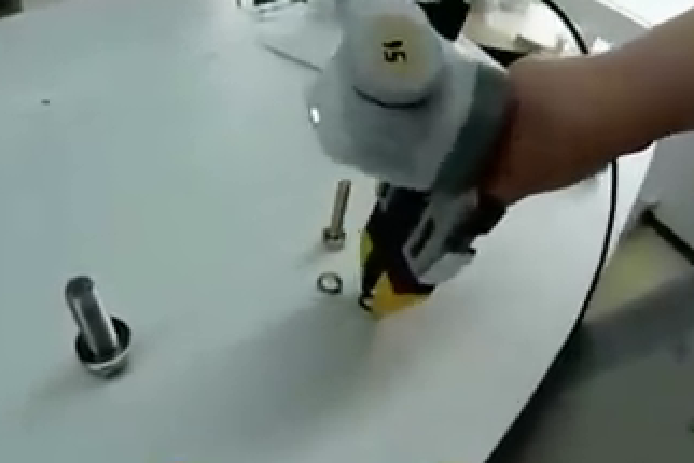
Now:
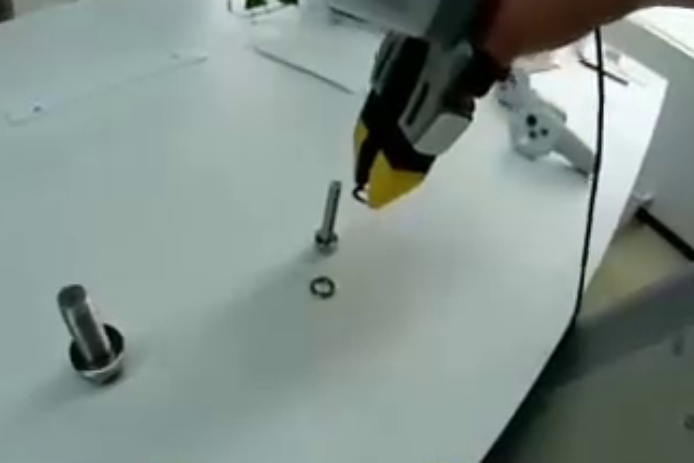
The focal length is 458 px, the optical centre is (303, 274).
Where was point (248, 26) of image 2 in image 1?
[257, 23]
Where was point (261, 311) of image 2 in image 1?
[268, 308]
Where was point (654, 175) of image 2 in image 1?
[659, 178]
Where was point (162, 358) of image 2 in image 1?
[169, 352]
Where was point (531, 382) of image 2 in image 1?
[536, 383]
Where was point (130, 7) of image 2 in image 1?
[138, 3]
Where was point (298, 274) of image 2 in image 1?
[306, 270]
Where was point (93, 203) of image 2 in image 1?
[100, 198]
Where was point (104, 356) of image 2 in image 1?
[110, 349]
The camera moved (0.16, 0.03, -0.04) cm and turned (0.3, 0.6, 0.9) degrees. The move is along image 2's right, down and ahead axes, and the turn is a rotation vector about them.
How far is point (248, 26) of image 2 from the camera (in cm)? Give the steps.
Match in image 1: (257, 23)
Lens distortion: too large to triangulate
Depth ≈ 72.5 cm
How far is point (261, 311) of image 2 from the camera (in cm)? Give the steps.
Match in image 1: (268, 308)
Lens distortion: small
Corrected for the turn = (268, 308) rotated by (-0.3, -0.6, -0.9) degrees = (264, 311)
Parallax in x = 264 - 261 = 3 px, too small to triangulate
Depth ≈ 30.9 cm
